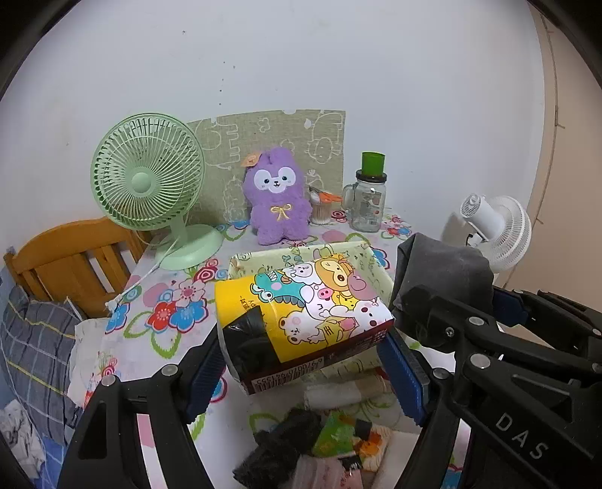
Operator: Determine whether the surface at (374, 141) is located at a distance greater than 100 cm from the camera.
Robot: Nope
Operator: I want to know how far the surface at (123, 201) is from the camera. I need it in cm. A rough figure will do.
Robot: Roughly 29 cm.
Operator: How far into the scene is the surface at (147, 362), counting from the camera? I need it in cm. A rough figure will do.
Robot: Estimated at 27 cm.
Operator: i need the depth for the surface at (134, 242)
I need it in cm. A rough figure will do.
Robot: Somewhere near 52 cm.
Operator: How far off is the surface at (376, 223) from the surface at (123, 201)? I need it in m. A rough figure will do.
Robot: Around 0.53 m.
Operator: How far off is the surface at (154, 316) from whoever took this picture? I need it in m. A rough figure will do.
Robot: Approximately 0.34 m.
